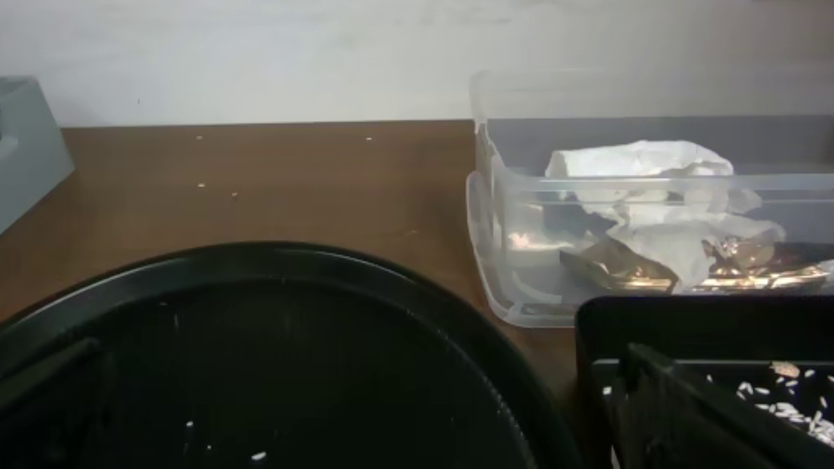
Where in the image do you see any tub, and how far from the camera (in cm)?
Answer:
column 528, row 211, 28.8 cm
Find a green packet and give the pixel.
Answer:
I don't see the green packet anywhere in the frame.
